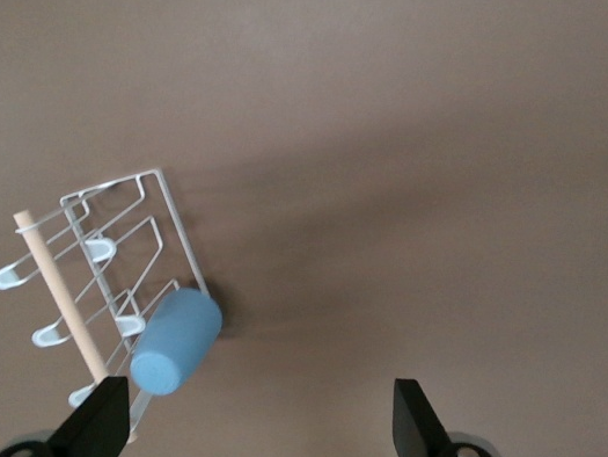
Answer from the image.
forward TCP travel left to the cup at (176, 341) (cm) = 29.2
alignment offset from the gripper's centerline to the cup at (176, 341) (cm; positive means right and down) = (-11.0, 9.3)
